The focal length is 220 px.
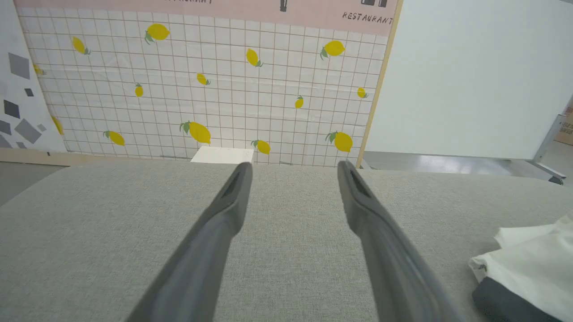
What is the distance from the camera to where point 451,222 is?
0.297 metres

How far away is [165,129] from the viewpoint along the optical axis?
0.889 metres

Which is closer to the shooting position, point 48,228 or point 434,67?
point 48,228

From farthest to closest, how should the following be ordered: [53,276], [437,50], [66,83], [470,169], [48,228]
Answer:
[470,169] → [437,50] → [66,83] → [48,228] → [53,276]

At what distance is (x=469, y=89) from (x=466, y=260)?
1.112 meters

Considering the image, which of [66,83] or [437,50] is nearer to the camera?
[66,83]

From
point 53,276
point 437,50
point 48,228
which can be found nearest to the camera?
point 53,276

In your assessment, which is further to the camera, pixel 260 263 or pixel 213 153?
pixel 213 153

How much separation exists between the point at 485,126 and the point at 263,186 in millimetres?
1344

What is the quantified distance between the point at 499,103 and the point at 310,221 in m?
1.344

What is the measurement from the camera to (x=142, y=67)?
30.47 inches

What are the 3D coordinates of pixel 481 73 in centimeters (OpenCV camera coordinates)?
(91.3, -37.3, 98.5)

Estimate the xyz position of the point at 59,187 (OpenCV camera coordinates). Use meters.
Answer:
(-0.338, 0.051, 0.314)

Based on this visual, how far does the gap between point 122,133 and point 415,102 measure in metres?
1.308

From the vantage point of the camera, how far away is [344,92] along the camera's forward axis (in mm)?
841

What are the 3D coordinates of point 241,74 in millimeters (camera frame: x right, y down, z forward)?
(-159, -289, 800)

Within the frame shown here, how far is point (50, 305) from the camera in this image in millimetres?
170

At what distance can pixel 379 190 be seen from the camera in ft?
1.168

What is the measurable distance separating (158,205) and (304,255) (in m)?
0.203

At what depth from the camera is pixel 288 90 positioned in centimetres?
83.2

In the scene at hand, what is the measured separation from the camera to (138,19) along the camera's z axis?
0.704m

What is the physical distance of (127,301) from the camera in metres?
0.180

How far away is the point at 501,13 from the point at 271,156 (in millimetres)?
1141
